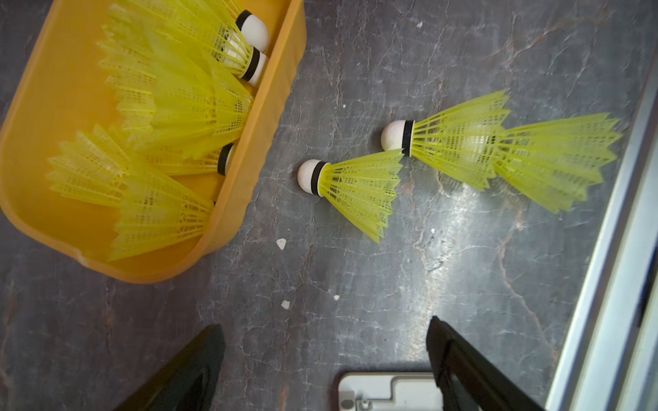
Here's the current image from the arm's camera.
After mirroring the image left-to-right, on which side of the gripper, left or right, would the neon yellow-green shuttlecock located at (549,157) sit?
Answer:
Left
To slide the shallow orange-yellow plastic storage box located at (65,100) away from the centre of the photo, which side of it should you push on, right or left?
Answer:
Right
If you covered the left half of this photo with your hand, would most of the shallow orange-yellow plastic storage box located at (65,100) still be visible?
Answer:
No
